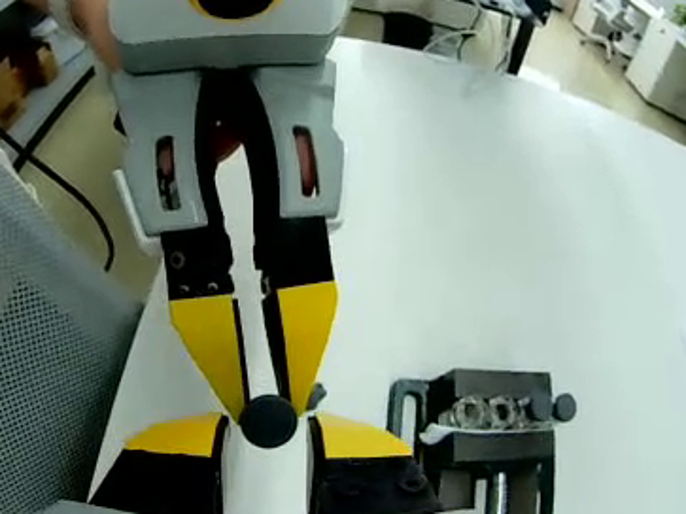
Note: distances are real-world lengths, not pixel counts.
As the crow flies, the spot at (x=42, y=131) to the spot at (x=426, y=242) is 169.7 cm.
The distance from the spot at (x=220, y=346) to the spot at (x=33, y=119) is 165.6 cm.
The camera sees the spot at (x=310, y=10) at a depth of 10.5 cm.
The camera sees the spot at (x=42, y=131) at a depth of 128.0 cm.
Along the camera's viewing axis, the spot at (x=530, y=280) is 34.4 cm out.
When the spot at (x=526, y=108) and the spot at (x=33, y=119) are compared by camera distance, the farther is the spot at (x=33, y=119).
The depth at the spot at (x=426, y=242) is 34.9 cm.
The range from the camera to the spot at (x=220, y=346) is 11.9 cm.
